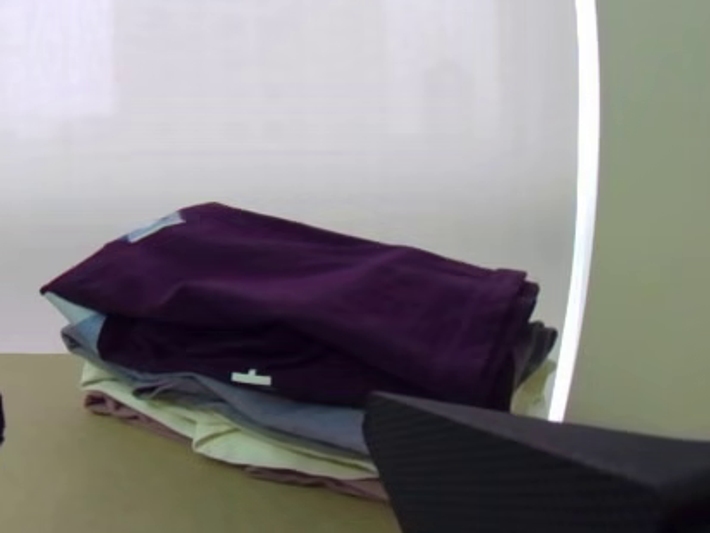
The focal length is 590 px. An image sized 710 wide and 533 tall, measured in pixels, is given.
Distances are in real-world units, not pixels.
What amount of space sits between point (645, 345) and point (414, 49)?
0.491 metres

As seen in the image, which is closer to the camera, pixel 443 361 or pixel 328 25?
pixel 443 361

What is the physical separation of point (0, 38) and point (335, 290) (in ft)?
1.501

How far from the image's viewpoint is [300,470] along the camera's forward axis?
13.18 inches

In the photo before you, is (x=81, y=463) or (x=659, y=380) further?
(x=659, y=380)

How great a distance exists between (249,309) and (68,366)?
0.255 m

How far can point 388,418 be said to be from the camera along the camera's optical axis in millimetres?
103

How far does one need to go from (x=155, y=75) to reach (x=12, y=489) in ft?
1.410

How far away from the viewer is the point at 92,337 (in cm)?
38.3

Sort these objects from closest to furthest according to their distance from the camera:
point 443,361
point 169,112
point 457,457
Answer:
1. point 457,457
2. point 443,361
3. point 169,112

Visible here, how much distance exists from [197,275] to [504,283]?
19.4 cm

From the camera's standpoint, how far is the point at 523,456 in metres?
0.068

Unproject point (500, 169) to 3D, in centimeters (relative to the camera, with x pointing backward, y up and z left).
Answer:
(-71.3, 11.5, -18.4)

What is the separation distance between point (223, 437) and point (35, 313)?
13.58 inches

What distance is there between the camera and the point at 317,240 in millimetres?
422

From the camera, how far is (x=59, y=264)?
572 mm

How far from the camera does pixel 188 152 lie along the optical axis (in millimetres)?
591

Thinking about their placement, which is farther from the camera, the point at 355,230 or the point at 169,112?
the point at 355,230

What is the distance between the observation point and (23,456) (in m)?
0.330

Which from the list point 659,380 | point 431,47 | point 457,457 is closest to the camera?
point 457,457

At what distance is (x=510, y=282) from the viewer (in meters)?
0.363

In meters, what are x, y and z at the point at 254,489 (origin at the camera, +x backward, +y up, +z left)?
(-0.335, -0.134, 0.055)

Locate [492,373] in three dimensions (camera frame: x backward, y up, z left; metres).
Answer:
(-0.289, -0.052, -0.070)
